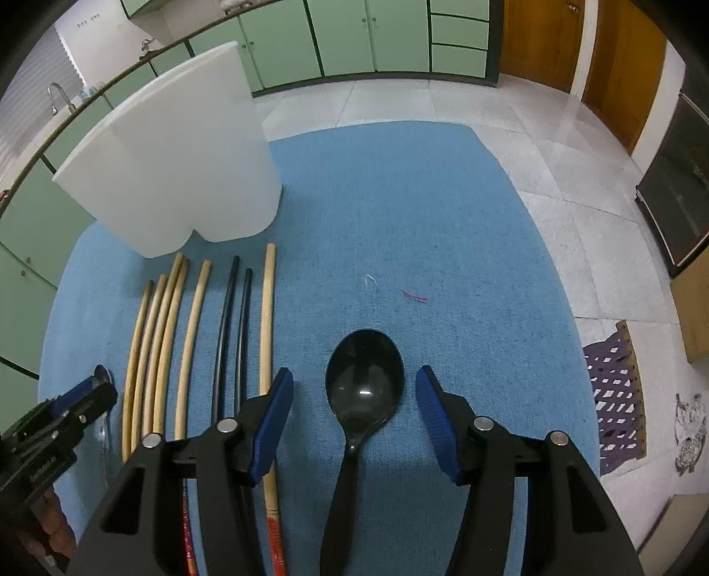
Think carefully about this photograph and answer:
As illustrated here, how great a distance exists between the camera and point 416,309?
0.139m

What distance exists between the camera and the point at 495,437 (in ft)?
0.214

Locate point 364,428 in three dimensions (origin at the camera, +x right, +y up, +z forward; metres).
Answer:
(0.004, -0.054, 0.107)

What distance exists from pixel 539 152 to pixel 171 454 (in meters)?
1.464

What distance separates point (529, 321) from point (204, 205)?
0.666 ft

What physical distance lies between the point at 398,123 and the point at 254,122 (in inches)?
6.14

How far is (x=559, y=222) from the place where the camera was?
0.743m

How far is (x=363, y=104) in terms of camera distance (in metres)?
1.213

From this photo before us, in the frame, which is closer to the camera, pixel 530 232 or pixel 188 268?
pixel 530 232

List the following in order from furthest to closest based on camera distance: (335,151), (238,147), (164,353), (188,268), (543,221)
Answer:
1. (543,221)
2. (335,151)
3. (188,268)
4. (164,353)
5. (238,147)

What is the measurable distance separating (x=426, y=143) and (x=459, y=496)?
0.251m

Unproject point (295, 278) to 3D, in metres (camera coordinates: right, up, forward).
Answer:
(-0.035, 0.014, 0.158)

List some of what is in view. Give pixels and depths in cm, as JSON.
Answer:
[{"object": "black spoon", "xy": [364, 377], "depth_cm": 11.0}]

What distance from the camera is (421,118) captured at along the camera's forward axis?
1.084 m

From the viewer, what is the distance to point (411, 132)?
211mm

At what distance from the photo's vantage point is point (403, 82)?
133.8 cm

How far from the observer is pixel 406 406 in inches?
4.69

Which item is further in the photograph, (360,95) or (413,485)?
(360,95)
